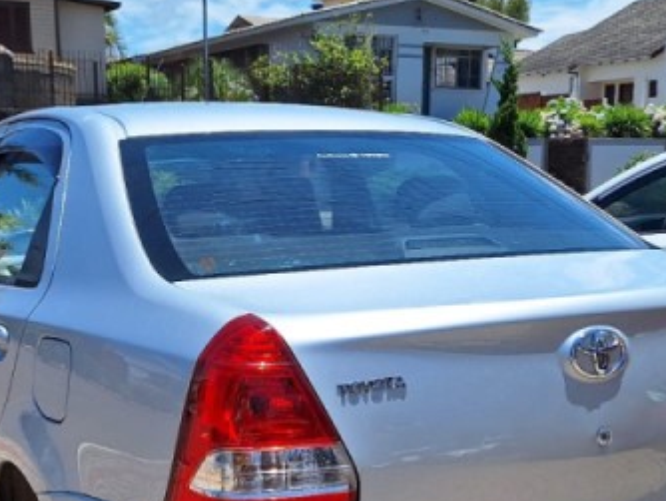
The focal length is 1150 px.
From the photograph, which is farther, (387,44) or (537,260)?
(387,44)

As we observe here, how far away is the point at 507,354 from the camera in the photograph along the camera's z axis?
248cm

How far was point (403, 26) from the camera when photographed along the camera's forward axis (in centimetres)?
3785

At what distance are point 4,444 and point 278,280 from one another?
3.33ft

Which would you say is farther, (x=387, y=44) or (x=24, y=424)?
(x=387, y=44)

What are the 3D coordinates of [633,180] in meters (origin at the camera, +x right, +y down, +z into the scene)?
(1.56, -0.36, 6.07)

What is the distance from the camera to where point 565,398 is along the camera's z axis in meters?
2.54

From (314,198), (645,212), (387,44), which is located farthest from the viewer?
(387,44)

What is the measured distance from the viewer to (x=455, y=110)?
127ft

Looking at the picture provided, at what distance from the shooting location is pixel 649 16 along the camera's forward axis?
5278 cm

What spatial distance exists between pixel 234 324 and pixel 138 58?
1784 inches

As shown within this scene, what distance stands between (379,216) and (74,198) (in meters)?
0.82

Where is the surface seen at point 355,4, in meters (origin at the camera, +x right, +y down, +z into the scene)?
(0.71, -7.61, 36.88)

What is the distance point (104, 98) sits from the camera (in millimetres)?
31321

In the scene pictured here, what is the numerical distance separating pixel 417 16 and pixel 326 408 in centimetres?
3674

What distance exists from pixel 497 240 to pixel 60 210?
119 centimetres

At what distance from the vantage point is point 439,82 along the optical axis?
39.5 metres

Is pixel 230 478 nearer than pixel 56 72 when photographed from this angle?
Yes

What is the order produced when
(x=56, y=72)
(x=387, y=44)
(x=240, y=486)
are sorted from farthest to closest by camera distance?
(x=387, y=44) > (x=56, y=72) > (x=240, y=486)

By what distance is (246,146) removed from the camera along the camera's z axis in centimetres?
334

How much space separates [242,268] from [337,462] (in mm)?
612

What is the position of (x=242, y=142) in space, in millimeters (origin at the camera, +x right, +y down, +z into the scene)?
(-261, -306, 3354)

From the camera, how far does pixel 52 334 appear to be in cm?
288
